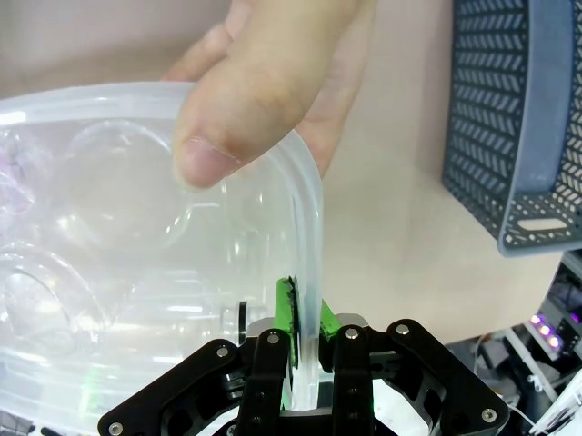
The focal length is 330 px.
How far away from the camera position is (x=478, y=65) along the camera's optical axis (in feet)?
0.79

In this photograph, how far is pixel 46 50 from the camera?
0.23 metres

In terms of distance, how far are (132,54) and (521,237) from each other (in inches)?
15.73

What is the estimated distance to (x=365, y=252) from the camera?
36.9 cm

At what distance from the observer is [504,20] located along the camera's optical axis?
18.9cm

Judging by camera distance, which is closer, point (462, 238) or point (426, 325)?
point (462, 238)

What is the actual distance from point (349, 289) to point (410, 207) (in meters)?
0.12

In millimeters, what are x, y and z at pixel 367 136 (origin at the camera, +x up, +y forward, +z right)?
(86, 308, 74)

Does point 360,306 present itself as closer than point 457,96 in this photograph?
No

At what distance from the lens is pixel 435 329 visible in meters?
0.45

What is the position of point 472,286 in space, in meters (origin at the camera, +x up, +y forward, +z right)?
(-0.089, 0.419, 0.259)

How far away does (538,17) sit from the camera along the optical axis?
0.824 feet

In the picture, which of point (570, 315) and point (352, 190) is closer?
point (352, 190)

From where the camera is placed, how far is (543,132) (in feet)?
1.04

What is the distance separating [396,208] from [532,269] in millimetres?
295

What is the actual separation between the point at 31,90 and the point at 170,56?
16.0 cm

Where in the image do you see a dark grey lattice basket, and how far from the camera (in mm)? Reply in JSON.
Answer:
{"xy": [518, 119], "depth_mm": 198}

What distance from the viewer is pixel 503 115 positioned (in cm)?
21.8
